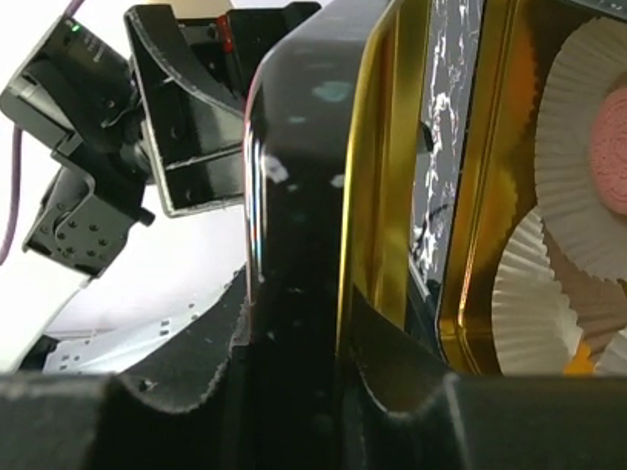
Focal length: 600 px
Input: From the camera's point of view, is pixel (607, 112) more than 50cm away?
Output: Nope
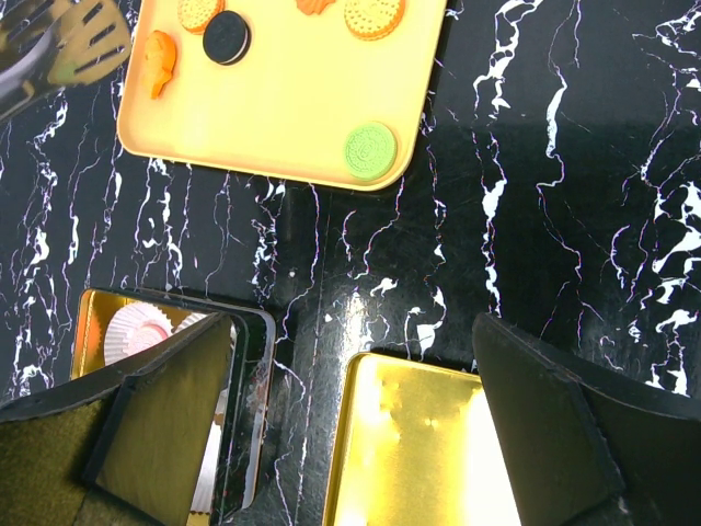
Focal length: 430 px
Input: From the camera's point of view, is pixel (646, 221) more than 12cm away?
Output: Yep
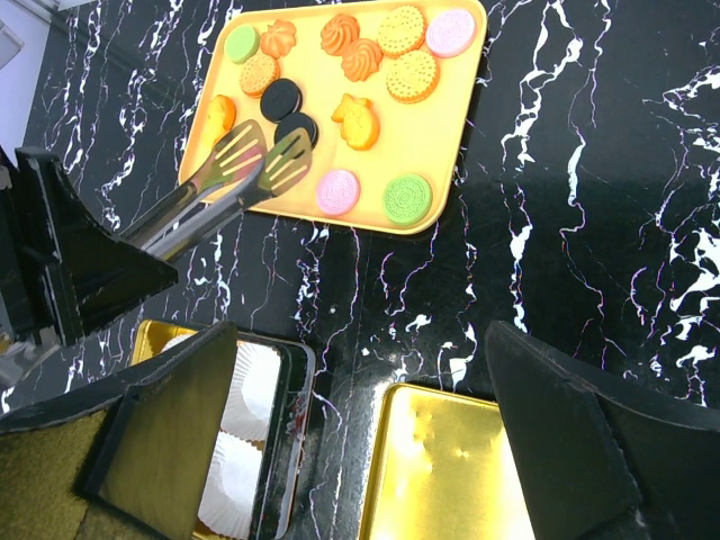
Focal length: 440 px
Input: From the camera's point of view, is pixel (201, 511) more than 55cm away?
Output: Nope
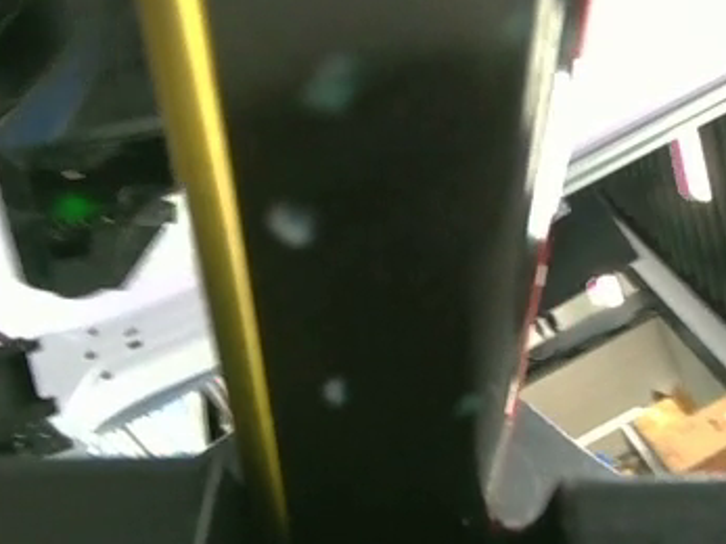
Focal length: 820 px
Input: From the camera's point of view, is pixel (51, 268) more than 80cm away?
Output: Nope
